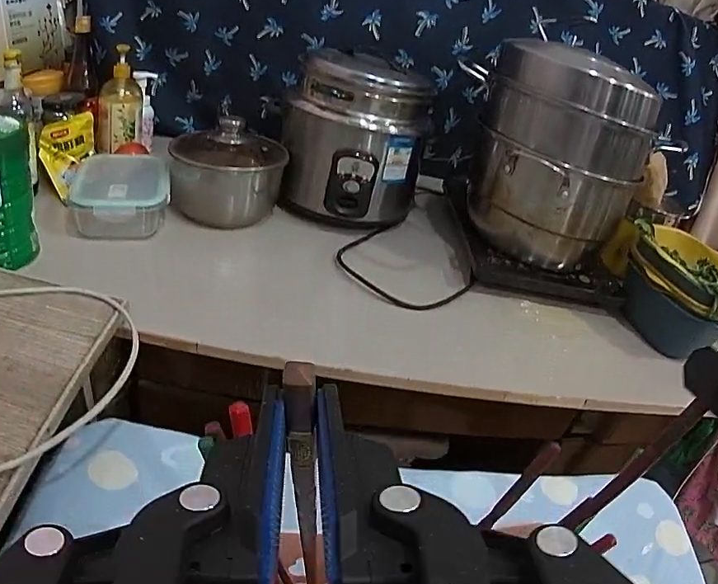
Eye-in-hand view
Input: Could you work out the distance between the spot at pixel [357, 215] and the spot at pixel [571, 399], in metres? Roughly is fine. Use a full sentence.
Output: The straight-line distance between the spot at pixel [357, 215] and the spot at pixel [571, 399] is 0.42 metres.
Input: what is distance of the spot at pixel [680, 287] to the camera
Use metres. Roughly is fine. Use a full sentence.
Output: Along the camera's viewing axis, the spot at pixel [680, 287] is 0.65 metres out.
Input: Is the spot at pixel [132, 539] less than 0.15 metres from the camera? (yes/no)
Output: Yes.
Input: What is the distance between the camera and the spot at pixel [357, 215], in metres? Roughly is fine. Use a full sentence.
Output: Relative to the camera, the spot at pixel [357, 215] sits at a depth of 0.79 metres.
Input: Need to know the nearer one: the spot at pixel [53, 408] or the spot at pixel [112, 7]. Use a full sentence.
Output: Of the spot at pixel [53, 408] and the spot at pixel [112, 7], the shallower in depth is the spot at pixel [53, 408].
